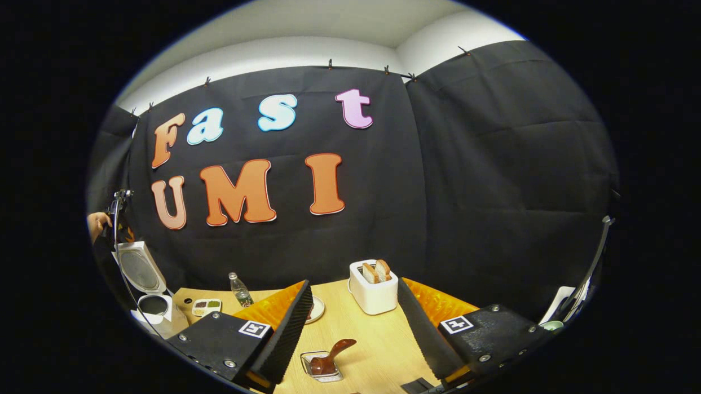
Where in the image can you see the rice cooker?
(157,302)

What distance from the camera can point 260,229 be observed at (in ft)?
2.424

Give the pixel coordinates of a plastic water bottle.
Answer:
(238,290)

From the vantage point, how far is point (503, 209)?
0.543 meters

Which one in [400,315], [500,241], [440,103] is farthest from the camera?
[440,103]

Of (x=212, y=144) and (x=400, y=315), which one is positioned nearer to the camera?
(x=400, y=315)

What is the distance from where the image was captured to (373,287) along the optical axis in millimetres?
467

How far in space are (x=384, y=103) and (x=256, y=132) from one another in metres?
0.719

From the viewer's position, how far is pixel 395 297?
488 millimetres

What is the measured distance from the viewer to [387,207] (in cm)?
89.6

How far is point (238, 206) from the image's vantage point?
2.289ft

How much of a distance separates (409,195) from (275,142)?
2.415 ft

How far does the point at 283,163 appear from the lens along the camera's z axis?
0.755 metres

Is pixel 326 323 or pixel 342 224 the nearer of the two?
pixel 326 323

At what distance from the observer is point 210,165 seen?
64.9 cm

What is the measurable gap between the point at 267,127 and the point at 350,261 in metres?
0.853

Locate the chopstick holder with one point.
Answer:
[321,367]

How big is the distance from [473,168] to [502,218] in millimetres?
288

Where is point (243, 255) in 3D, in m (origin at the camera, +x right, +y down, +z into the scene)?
(-0.517, 0.313, 0.714)

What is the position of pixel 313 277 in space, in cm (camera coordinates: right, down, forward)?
(-18.5, 45.5, 81.0)

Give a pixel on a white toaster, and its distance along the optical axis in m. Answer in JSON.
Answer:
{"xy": [373, 287], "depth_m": 0.465}
